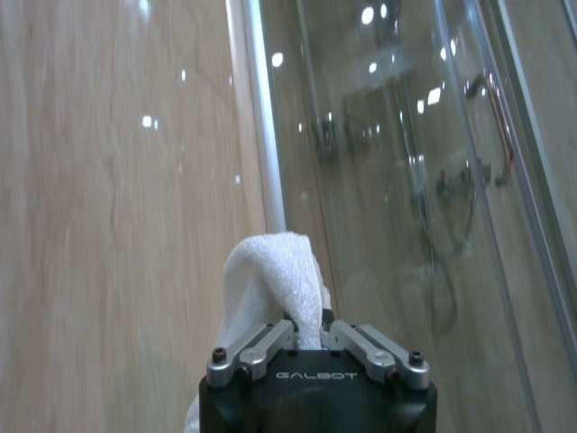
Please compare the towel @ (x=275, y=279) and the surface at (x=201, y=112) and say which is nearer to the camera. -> The towel @ (x=275, y=279)
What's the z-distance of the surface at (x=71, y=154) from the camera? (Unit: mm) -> 226mm
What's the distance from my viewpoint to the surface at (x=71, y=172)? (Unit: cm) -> 22.3cm
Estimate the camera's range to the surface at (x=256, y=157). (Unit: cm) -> 59.0cm
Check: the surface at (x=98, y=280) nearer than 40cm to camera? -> Yes
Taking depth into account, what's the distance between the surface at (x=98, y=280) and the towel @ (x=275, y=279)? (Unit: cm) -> 15.5cm
